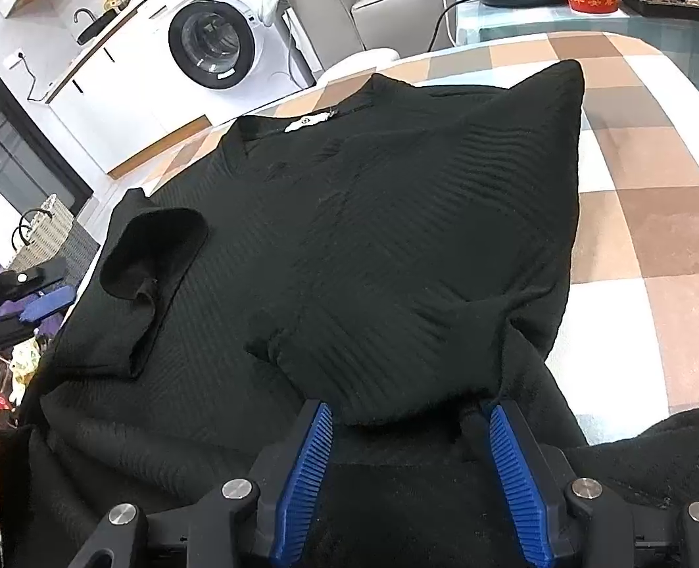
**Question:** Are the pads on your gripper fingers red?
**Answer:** No, they're blue.

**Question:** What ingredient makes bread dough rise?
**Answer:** Yeast

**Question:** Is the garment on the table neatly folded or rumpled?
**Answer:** Rumpled

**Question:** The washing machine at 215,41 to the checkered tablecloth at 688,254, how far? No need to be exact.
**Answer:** approx 239 centimetres

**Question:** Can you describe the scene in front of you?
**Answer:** A black long-sleeved garment lies rumpled on a table with a checkered cloth, with my two blue-padded gripper fingers at the bottom edge. Behind the table are white cabinets, a washing machine and a grey chair. Another gripper with blue pads is partly visible at the left.

